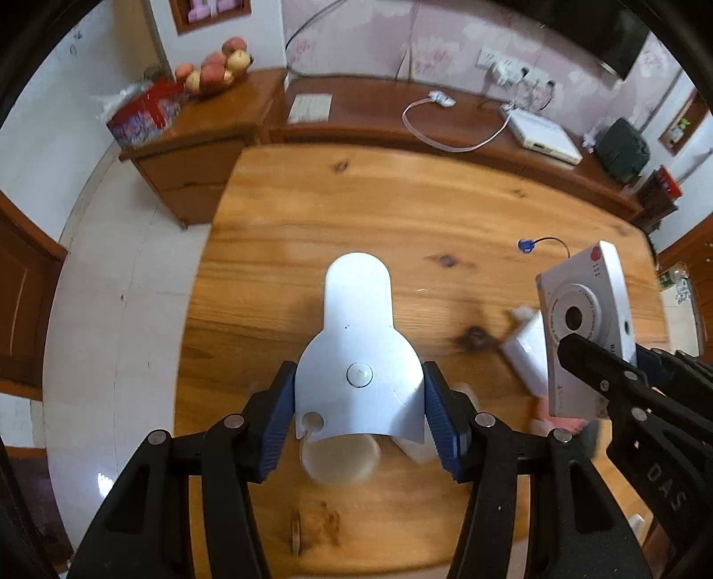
Any idea how wide the smooth white plastic holder at pixel <360, 374> is?
(A) 26 millimetres (B) 10 millimetres (C) 16 millimetres (D) 42 millimetres
D
What's the depth of the smooth white plastic holder at pixel <360, 374> in this frame?
(A) 103 millimetres (B) 184 millimetres
A
